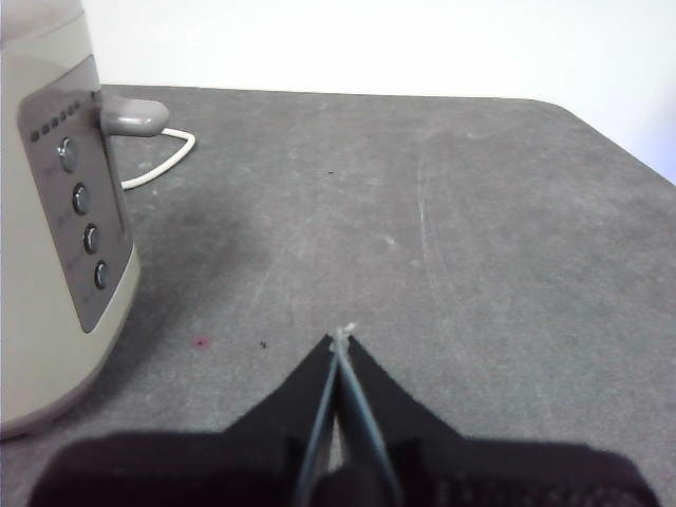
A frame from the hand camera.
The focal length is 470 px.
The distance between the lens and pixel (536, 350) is 29.9 cm.
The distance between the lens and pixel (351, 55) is 70.4 cm.
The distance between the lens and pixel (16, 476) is 21.1 cm.
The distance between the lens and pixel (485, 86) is 74.3 cm.
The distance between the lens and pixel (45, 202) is 18.5 cm.
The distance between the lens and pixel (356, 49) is 69.9 cm.
